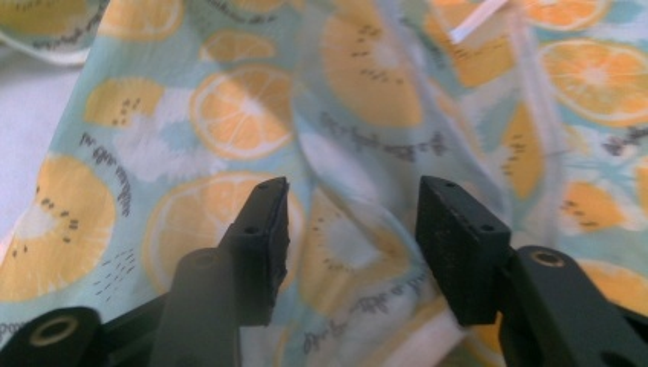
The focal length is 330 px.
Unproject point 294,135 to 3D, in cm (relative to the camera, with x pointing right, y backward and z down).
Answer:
(-1.2, -13.1, -1.9)

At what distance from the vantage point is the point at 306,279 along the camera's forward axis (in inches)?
3.46

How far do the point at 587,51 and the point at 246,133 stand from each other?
15.4 cm

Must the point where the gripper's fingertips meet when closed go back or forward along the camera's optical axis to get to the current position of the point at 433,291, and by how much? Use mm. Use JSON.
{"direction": "back", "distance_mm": 27}

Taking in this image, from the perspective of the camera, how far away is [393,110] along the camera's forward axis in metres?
0.115

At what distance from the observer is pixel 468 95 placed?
0.129 metres

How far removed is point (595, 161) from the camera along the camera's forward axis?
12.0cm

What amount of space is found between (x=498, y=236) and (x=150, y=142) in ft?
0.406

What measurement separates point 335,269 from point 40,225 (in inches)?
3.91

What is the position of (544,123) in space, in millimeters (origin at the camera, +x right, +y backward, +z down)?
(86, -128, -23)

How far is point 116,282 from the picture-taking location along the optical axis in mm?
105

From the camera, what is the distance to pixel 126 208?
117mm

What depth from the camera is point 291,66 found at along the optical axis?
0.489ft

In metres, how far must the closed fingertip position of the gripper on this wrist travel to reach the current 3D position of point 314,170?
0.017

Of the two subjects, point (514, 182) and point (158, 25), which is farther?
point (158, 25)

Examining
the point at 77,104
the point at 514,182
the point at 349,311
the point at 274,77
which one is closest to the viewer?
the point at 349,311

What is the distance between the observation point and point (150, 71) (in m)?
0.141

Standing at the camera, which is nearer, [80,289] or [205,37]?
[80,289]

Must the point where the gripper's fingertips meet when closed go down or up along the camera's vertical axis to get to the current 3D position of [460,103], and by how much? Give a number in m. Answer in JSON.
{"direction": "up", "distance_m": 0.037}

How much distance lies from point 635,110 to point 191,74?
0.602 ft

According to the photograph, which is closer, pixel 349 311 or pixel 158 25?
pixel 349 311

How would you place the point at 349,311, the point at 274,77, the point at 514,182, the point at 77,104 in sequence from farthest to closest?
the point at 274,77 > the point at 77,104 > the point at 514,182 > the point at 349,311

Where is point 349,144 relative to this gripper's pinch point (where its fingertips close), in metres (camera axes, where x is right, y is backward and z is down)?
(0.000, -0.003, -0.020)

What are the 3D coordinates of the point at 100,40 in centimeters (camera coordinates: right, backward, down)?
(-8.8, -12.9, -5.6)

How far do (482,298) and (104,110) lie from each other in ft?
0.463

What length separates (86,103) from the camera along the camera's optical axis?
0.406 ft

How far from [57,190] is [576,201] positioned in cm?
17.9
